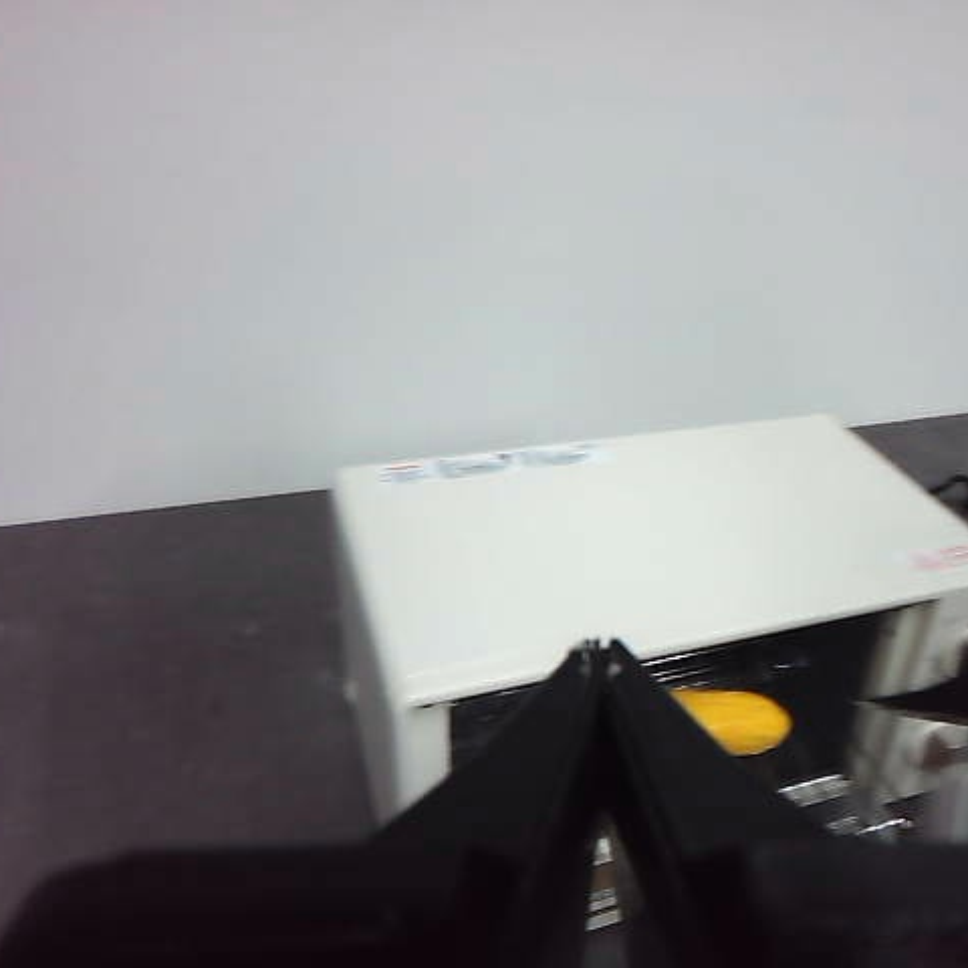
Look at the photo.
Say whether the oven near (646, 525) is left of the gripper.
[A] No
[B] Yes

A

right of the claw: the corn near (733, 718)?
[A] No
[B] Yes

B

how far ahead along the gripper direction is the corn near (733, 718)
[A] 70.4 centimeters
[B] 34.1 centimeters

B

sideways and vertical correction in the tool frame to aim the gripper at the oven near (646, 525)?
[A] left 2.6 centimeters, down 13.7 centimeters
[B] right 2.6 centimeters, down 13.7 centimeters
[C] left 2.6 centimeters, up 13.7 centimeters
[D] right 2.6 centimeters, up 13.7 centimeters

B

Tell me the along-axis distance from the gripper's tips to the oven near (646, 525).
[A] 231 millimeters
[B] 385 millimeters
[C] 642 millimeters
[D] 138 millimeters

B

